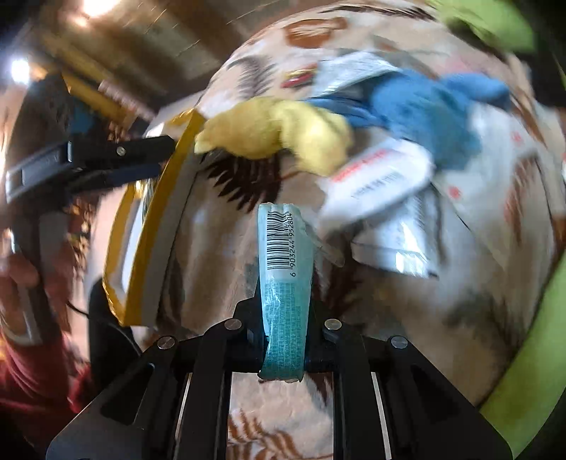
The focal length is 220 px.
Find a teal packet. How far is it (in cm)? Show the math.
Location: (285, 248)
Edges: (260, 292), (311, 292)
Span in pixels = 311 - 260 = 51 px
Actual span ~ 2.0 cm
Distance = focal length * actual span / span in pixels = 220 * 2.0 / 51 = 8.6 cm
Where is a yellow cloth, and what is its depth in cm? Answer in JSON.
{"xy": [279, 136], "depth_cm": 15.4}
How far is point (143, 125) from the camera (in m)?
2.017
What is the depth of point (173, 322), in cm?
21.2
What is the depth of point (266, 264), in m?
0.083
